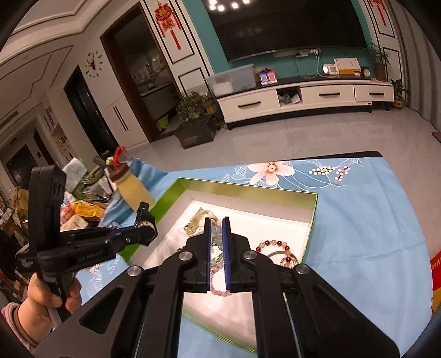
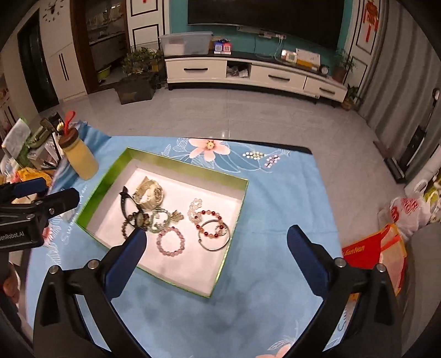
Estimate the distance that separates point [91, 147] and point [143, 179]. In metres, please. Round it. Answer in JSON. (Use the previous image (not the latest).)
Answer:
{"estimate_m": 3.7}
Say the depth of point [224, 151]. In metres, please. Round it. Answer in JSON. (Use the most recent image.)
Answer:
{"estimate_m": 0.4}
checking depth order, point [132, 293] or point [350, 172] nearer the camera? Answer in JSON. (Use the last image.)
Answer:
{"estimate": "point [132, 293]"}
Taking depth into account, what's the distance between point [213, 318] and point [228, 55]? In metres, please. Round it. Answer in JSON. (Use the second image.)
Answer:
{"estimate_m": 1.8}
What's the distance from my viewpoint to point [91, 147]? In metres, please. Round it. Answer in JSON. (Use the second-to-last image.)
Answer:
{"estimate_m": 3.0}
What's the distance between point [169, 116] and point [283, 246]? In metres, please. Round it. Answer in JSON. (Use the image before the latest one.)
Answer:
{"estimate_m": 3.5}
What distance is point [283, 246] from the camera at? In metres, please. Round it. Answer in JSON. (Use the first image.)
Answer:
{"estimate_m": 0.2}
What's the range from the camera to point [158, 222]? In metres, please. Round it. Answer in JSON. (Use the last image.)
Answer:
{"estimate_m": 0.3}
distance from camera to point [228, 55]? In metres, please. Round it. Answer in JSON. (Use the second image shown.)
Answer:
{"estimate_m": 1.3}
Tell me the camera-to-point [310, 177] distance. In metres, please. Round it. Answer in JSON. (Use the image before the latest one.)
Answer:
{"estimate_m": 0.3}
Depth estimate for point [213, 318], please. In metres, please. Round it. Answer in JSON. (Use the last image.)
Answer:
{"estimate_m": 0.2}
